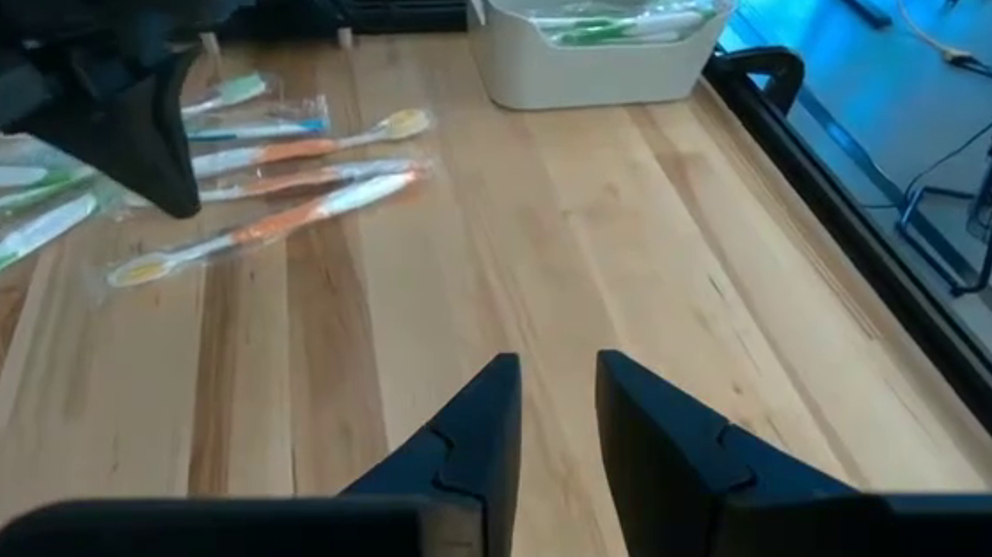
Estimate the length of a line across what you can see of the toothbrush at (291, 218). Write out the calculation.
Real size ≈ 19.3 cm
Edge pixels: (109, 281), (421, 175)
Apparent size = √((421 - 109)² + (281 - 175)²) = 330 px
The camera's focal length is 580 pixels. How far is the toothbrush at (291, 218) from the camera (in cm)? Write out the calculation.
Depth = focal length · real size / apparent size = 580 · 19.3 / 330 = 33.9 cm
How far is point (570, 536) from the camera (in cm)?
25.7
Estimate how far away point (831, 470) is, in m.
0.290
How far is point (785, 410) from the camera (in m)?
0.310
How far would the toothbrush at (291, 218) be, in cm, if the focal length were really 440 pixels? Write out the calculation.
Depth = focal length · real size / apparent size = 440 · 19.3 / 330 = 25.7 cm
